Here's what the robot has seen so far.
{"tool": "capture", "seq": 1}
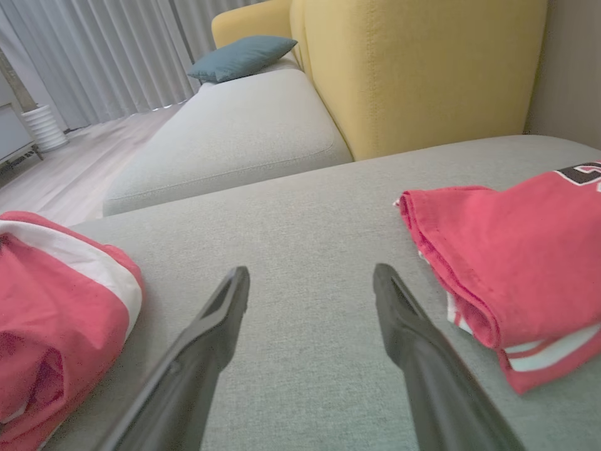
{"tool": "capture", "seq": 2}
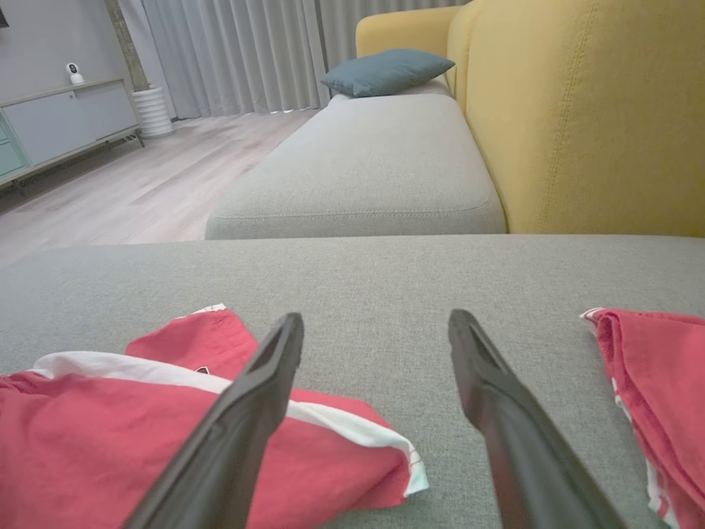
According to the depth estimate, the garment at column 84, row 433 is 7.4 inches from the camera.
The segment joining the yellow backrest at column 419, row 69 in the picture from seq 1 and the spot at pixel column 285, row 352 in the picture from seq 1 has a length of 19.1 inches.
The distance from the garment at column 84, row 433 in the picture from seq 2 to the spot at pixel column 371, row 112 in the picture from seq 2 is 46.6 inches.
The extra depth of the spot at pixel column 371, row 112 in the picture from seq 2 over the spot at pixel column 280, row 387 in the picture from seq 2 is 43.9 inches.
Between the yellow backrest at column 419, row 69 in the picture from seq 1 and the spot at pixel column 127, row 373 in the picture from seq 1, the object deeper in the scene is the yellow backrest at column 419, row 69 in the picture from seq 1.
